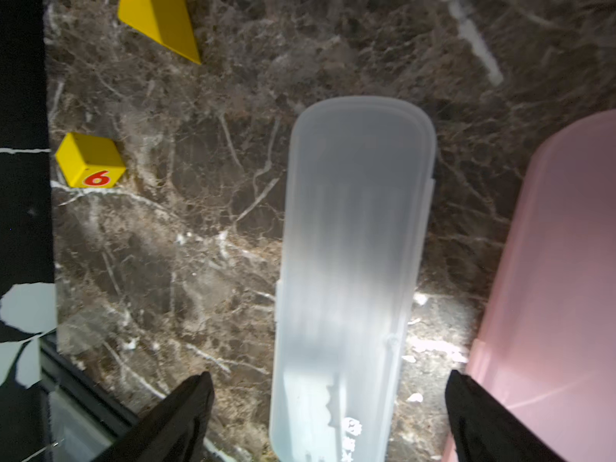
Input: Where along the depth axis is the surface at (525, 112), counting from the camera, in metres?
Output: 0.11
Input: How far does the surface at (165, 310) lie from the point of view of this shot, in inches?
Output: 9
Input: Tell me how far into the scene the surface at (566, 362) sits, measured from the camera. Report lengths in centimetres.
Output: 11
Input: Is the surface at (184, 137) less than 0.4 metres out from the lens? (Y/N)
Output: Y
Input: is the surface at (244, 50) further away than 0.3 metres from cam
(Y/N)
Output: N
